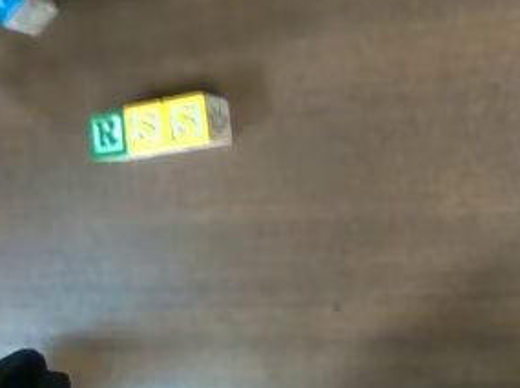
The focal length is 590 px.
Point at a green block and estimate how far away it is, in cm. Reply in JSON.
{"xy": [108, 130], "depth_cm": 39.4}
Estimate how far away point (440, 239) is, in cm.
35.5
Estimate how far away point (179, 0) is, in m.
0.412
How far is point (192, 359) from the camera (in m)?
0.408
